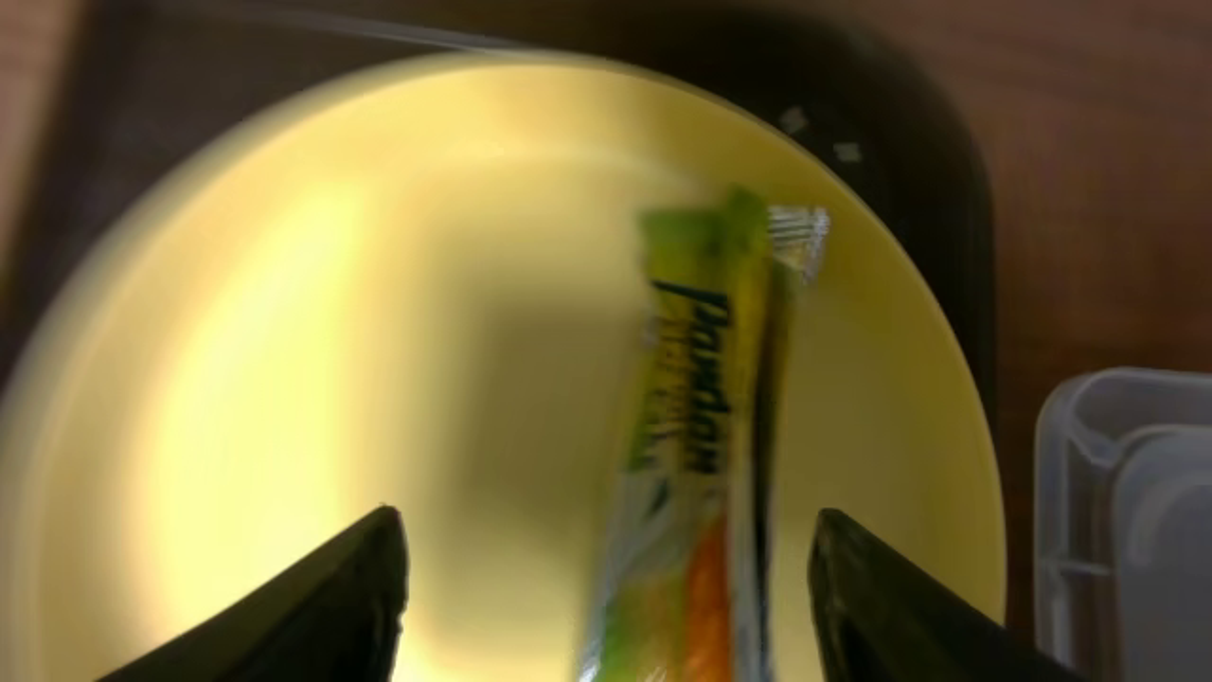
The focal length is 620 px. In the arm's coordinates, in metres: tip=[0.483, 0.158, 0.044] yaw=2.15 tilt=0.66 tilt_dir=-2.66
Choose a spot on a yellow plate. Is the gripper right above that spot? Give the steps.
Yellow plate: pixel (338, 334)
Spot straight below the gripper: (588, 542)
Gap right in the image ≈ -0.054 m
Gap up in the image ≈ 0.043 m
Image right, in the arm's axes = (cos(yaw), sin(yaw)) = (cos(2.15), sin(2.15)) = (-0.547, 0.837)
Image up, in the arm's axes = (-sin(yaw), cos(yaw)) = (-0.837, -0.547)
Move = gap right · image right + gap up · image up = -0.054 · (-0.547, 0.837) + 0.043 · (-0.837, -0.547) = (-0.006, -0.069) m
Goal = tip + move = (0.483, 0.158) + (-0.006, -0.069) = (0.477, 0.089) m
Length of the move = √((-0.006)² + (-0.069)²) = 0.069 m
Lined up (within 0.02 m)? 0.069 ≥ 0.02, so no
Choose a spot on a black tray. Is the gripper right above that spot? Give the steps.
Black tray: pixel (182, 63)
Spot straight below the gripper: (588, 542)
Gap right in the image ≈ -0.097 m
Gap up in the image ≈ 0.106 m
Image right, in the arm's axes = (cos(yaw), sin(yaw)) = (cos(2.15), sin(2.15)) = (-0.547, 0.837)
Image up, in the arm's axes = (-sin(yaw), cos(yaw)) = (-0.837, -0.547)
Move = gap right · image right + gap up · image up = -0.097 · (-0.547, 0.837) + 0.106 · (-0.837, -0.547) = (-0.036, -0.139) m
Goal = tip + move = (0.483, 0.158) + (-0.036, -0.139) = (0.447, 0.019) m
Length of the move = √((-0.036)² + (-0.139)²) = 0.144 m
Lined up (within 0.02 m)? 0.144 ≥ 0.02, so no
